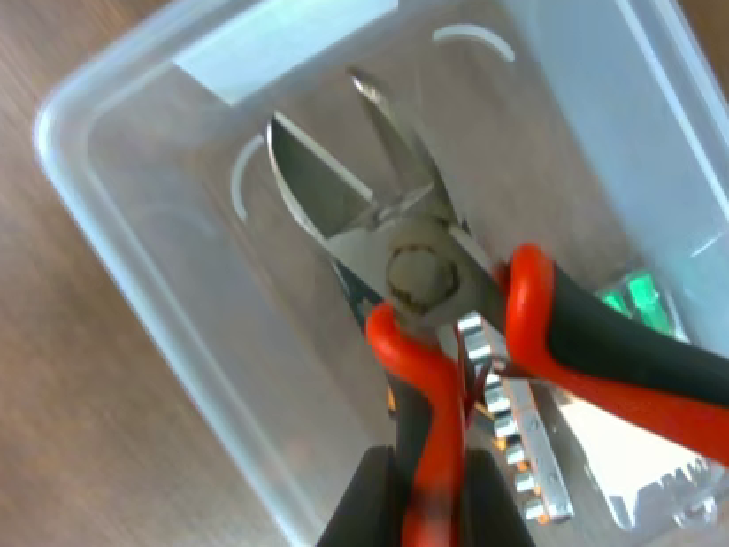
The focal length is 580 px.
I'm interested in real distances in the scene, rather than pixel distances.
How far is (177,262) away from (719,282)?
0.24 metres

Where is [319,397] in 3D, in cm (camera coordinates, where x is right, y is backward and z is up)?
(-2.1, -28.6, -6.1)

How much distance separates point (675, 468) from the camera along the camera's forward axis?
0.26 meters

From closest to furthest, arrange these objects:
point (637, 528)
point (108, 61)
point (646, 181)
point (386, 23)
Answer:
point (108, 61) → point (646, 181) → point (386, 23) → point (637, 528)

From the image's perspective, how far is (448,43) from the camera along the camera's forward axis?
0.26 m

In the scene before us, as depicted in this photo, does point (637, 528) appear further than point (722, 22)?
Yes

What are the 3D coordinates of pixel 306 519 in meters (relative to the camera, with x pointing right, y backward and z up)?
(-0.028, -0.294, -0.124)

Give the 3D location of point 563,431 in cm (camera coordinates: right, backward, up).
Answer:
(10.0, -28.0, -7.9)

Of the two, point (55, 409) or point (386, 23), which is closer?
point (386, 23)

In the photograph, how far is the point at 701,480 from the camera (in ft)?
0.92

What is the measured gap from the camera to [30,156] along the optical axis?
27.8 cm

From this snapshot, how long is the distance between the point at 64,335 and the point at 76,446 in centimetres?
5.6

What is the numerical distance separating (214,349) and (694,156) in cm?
22.4

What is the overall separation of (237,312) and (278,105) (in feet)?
0.33

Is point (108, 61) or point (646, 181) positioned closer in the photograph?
point (108, 61)

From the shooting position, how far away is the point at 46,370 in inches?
11.43

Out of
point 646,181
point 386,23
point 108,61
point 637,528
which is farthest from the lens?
point 637,528

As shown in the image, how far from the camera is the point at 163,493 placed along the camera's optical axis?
29.6 centimetres

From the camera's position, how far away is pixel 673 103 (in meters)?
0.19

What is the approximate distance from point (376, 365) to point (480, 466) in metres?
0.20

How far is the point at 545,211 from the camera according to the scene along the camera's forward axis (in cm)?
27.1

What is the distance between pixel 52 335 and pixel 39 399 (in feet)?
0.11

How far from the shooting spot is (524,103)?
26.5cm
